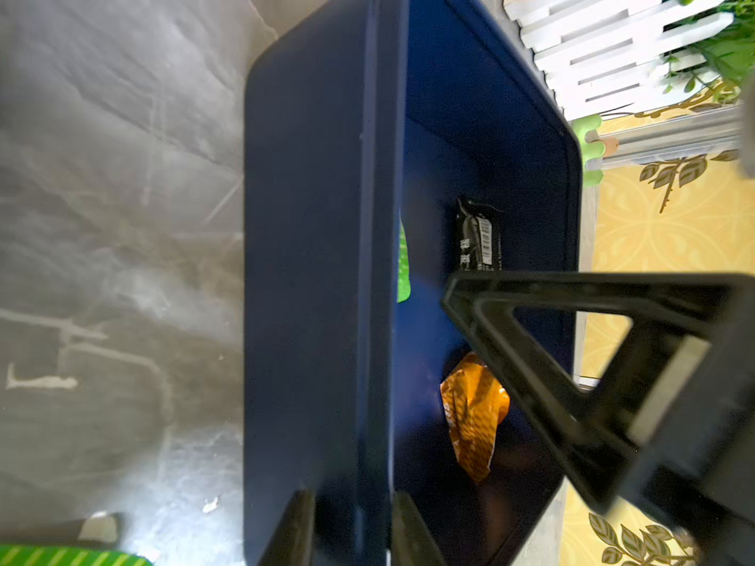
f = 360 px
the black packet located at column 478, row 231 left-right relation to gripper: Right.
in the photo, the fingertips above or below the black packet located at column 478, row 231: Below.
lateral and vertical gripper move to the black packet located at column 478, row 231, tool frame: 8.0 centimeters right and 3.1 centimeters up.
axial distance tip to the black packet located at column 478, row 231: 14.9 centimeters.
